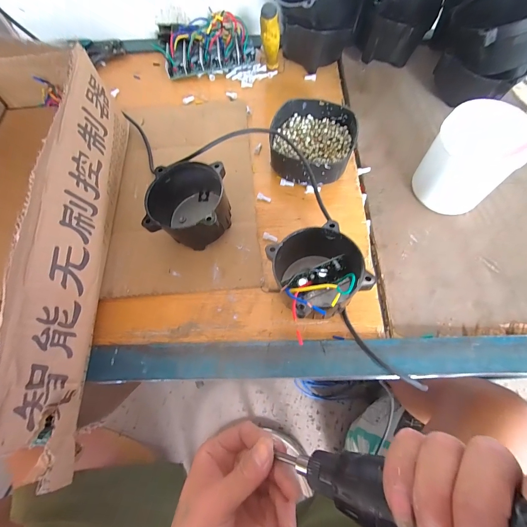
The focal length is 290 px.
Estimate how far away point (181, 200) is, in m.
0.335
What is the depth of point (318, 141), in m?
0.400
